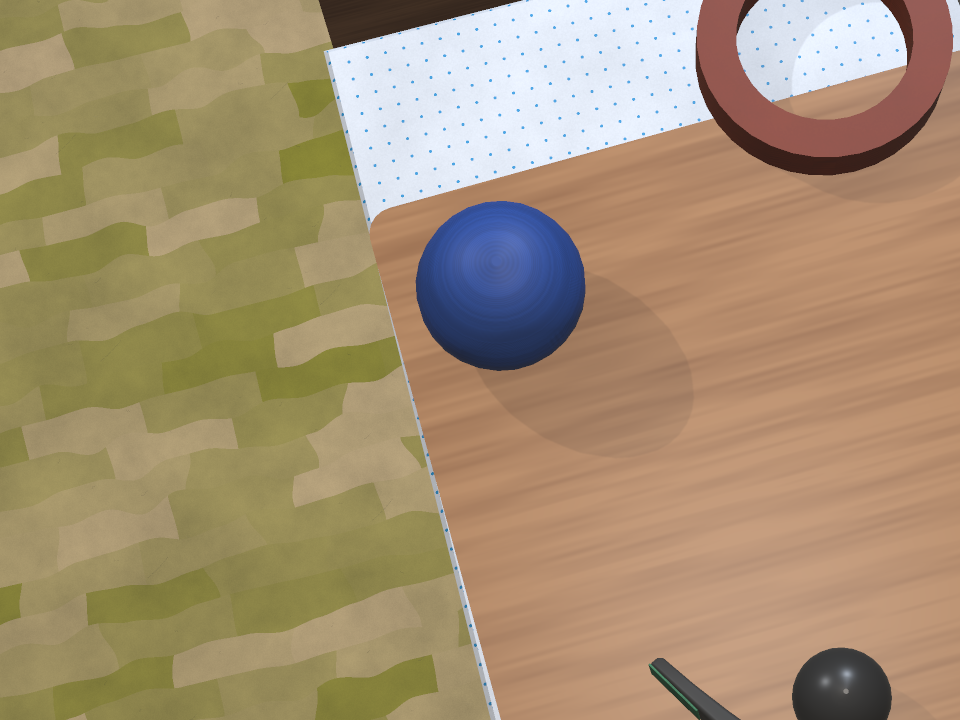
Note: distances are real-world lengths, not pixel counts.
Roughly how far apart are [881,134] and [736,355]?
11.2 cm

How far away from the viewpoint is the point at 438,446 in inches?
40.93

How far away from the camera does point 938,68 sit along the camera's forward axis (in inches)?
41.11

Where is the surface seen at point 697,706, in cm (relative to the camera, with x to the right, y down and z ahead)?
(7.6, 12.1, 85.4)

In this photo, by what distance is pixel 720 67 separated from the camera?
1.05m

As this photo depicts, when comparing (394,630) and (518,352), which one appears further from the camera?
(394,630)

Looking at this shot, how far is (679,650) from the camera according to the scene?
1012mm

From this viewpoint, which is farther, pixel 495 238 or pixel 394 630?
pixel 394 630

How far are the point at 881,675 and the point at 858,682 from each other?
0.044 ft

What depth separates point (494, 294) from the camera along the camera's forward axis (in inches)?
38.73

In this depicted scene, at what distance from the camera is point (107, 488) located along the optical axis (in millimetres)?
1944

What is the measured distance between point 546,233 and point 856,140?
146 millimetres

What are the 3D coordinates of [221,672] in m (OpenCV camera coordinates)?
(-0.202, 0.244, 1.902)

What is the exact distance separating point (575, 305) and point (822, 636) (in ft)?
0.56

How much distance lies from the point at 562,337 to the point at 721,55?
14.8 cm

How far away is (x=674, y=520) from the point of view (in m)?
1.03

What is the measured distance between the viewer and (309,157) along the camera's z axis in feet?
6.58

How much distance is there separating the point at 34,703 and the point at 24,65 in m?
0.53

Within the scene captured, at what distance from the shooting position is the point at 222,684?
1.90 m

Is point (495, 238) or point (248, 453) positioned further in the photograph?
point (248, 453)

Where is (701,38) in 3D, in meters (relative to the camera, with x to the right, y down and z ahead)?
(0.096, -0.139, 1.054)
